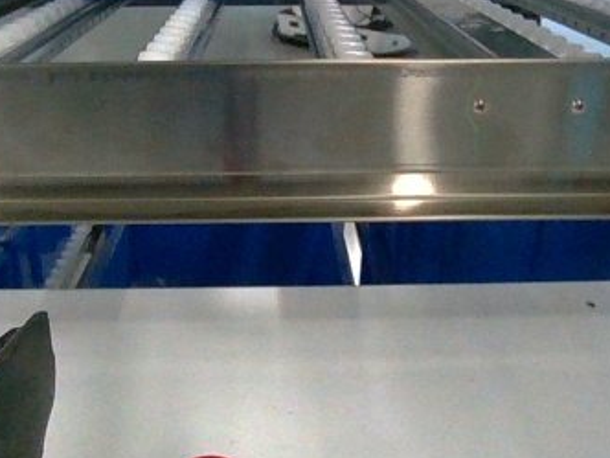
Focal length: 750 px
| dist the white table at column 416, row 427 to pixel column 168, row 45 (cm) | 32.7 |
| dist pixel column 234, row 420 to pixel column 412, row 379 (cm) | 10.5 |
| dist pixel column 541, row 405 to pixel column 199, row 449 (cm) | 19.0 |
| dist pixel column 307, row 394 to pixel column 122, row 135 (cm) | 17.8 |
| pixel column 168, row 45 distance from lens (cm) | 55.1 |
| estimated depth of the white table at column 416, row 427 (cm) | 41.0 |
